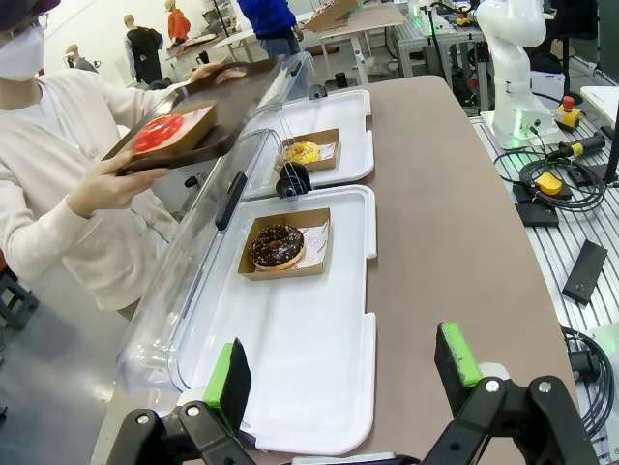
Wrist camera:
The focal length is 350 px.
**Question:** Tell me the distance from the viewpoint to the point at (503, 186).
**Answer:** The point at (503, 186) sits about 56.2 centimeters away.

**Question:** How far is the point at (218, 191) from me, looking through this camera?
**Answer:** 43.6 centimeters, roughly.

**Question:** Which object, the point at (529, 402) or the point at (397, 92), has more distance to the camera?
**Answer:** The point at (397, 92), by depth.

